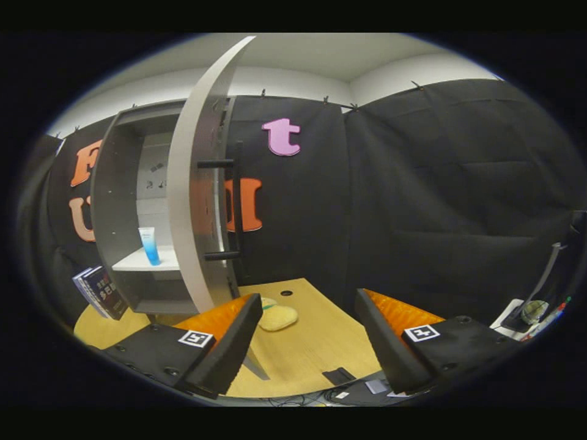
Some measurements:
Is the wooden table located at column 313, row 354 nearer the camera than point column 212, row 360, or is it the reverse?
Point column 212, row 360.
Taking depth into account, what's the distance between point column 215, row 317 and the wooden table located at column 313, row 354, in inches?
21in.
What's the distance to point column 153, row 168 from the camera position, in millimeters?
676mm.
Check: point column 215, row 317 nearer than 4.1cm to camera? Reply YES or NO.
NO.
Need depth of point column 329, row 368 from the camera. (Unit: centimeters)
39cm.
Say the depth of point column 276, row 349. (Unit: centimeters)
48cm.
